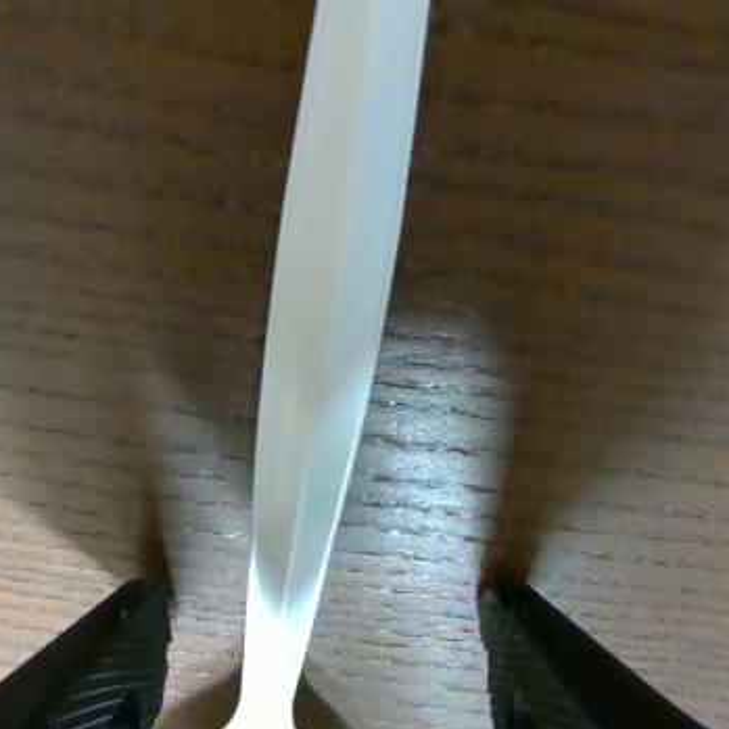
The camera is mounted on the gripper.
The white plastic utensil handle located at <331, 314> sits 4.8 centimeters from the gripper's fingertips.
